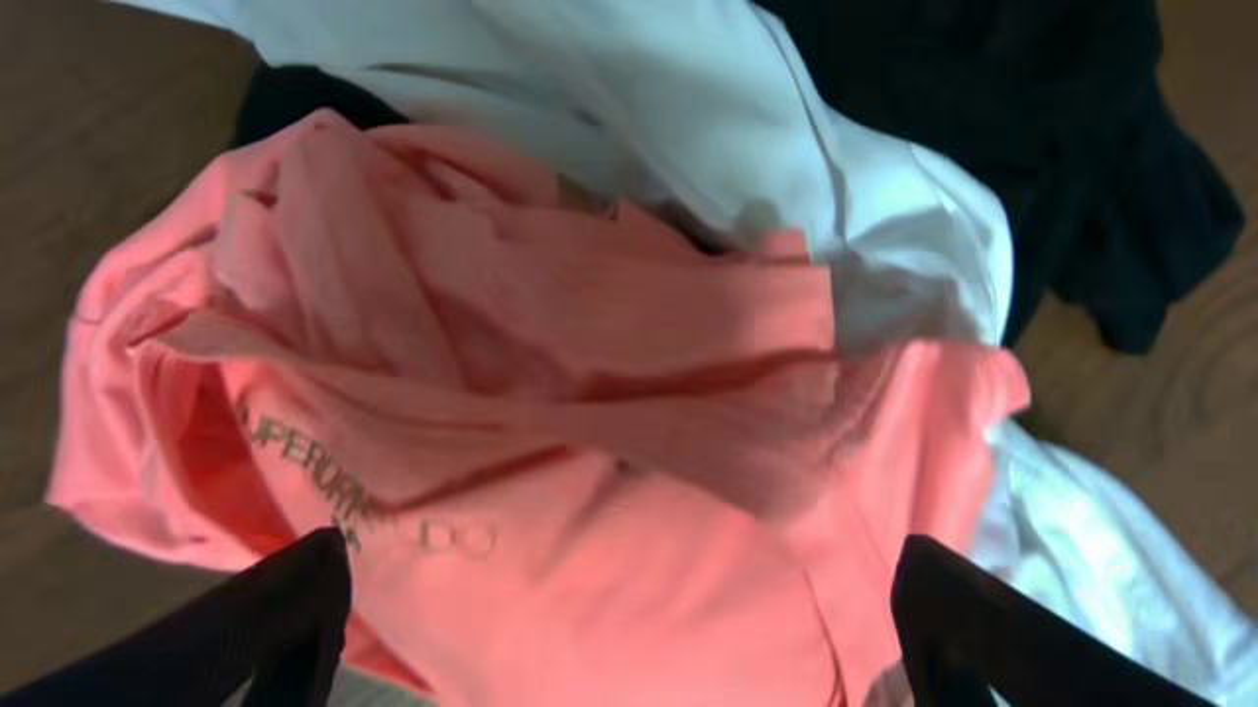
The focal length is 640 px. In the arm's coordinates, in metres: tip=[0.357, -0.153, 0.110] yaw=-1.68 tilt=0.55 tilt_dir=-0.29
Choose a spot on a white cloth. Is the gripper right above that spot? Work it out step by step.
White cloth: at (653, 91)
Spot straight below the gripper: (601, 534)
Error right in the image ≈ 0.013 m
Error up in the image ≈ 0.105 m
Image right, in the arm's axes = (cos(yaw), sin(yaw)) = (cos(-1.68), sin(-1.68)) = (-0.109, -0.994)
Image up, in the arm's axes = (-sin(yaw), cos(yaw)) = (0.994, -0.109)
Move = error right × image right + error up × image up = 0.013 × (-0.109, -0.994) + 0.105 × (0.994, -0.109) = (0.103, -0.024) m
Goal = tip + move = (0.357, -0.153) + (0.103, -0.024) = (0.460, -0.177) m
Length of the move = √(0.103² + (-0.024)²) = 0.106 m
Lined up (within 0.02 m)? 0.106 ≥ 0.02, so no
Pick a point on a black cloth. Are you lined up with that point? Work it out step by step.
Black cloth: at (1011, 81)
Spot straight below the gripper: (601, 534)
Error right in the image ≈ 0.110 m
Error up in the image ≈ 0.116 m
Image right, in the arm's axes = (cos(yaw), sin(yaw)) = (cos(-1.68), sin(-1.68)) = (-0.109, -0.994)
Image up, in the arm's axes = (-sin(yaw), cos(yaw)) = (0.994, -0.109)
Move = error right × image right + error up × image up = 0.110 × (-0.109, -0.994) + 0.116 × (0.994, -0.109) = (0.103, -0.122) m
Goal = tip + move = (0.357, -0.153) + (0.103, -0.122) = (0.460, -0.275) m
Length of the move = √(0.103² + (-0.122)²) = 0.160 m
Lined up (within 0.02 m)? 0.160 ≥ 0.02, so no
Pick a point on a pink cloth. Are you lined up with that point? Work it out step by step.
Pink cloth: at (413, 356)
Spot straight below the gripper: (601, 534)
Error right in the image ≈ -0.040 m
Error up in the image ≈ 0.038 m
Image right, in the arm's axes = (cos(yaw), sin(yaw)) = (cos(-1.68), sin(-1.68)) = (-0.109, -0.994)
Image up, in the arm's axes = (-sin(yaw), cos(yaw)) = (0.994, -0.109)
Move = error right × image right + error up × image up = -0.040 × (-0.109, -0.994) + 0.038 × (0.994, -0.109) = (0.042, 0.036) m
Goal = tip + move = (0.357, -0.153) + (0.042, 0.036) = (0.399, -0.117) m
Length of the move = √(0.042² + 0.036²) = 0.055 m
Lined up (within 0.02 m)? 0.055 ≥ 0.02, so no
